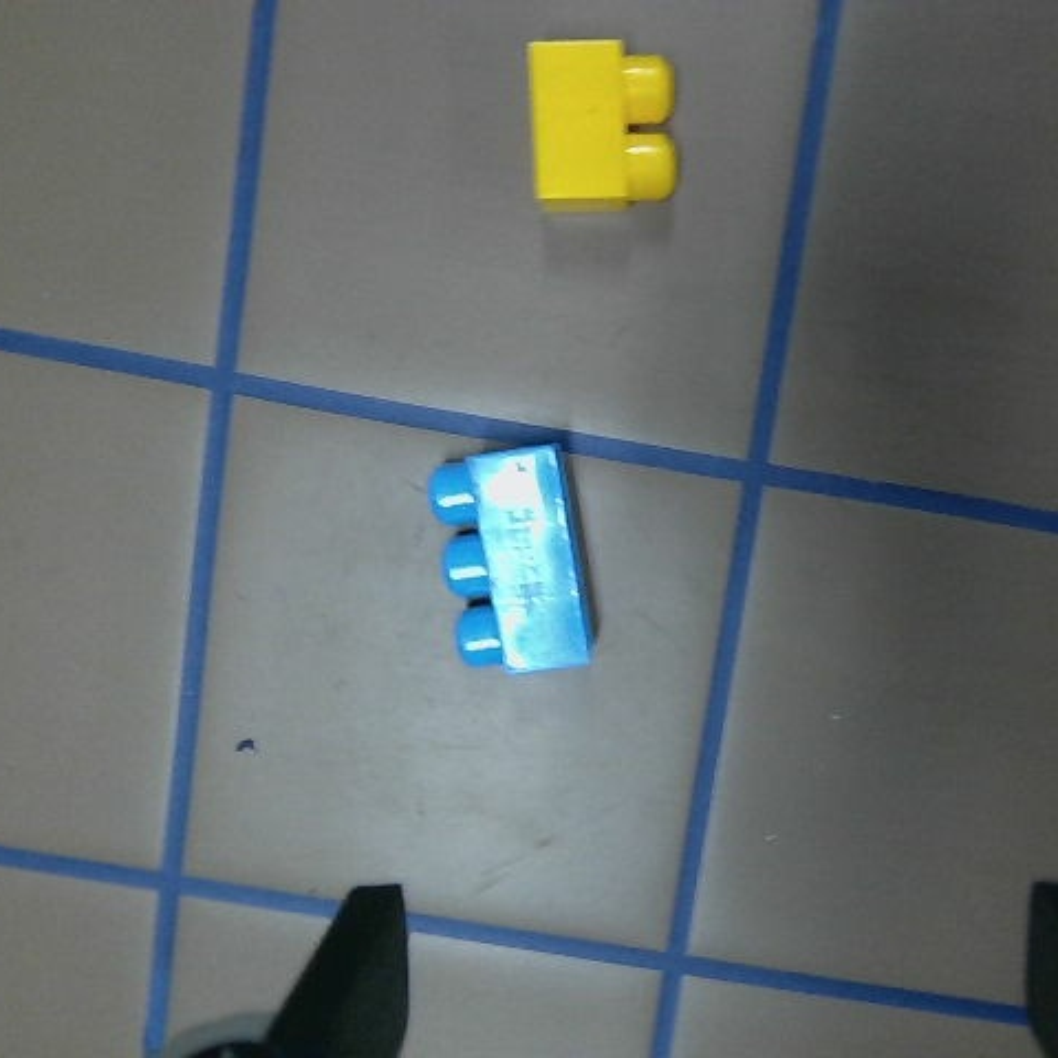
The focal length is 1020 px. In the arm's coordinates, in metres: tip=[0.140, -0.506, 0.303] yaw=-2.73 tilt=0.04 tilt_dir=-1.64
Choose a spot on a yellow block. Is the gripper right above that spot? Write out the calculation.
Yellow block: pixel (591, 89)
Going straight down, the gripper lands at: (664, 608)
Offset right in the picture: about -0.026 m
Offset up in the picture: about 0.219 m
Picture right, in the arm's axes = (cos(yaw), sin(yaw)) = (cos(-2.73), sin(-2.73)) = (-0.916, -0.400)
Picture up, in the arm's axes = (-sin(yaw), cos(yaw)) = (0.400, -0.916)
Move = offset right * picture right + offset up * picture up = -0.026 * (-0.916, -0.400) + 0.219 * (0.400, -0.916) = (0.111, -0.190) m
Target = tip + move = (0.140, -0.506) + (0.111, -0.190) = (0.251, -0.696) m
Distance to move = sqrt(0.111^2 + (-0.190)^2) = 0.220 m
Lined up (within 0.02 m)? 0.220 >= 0.02, so no
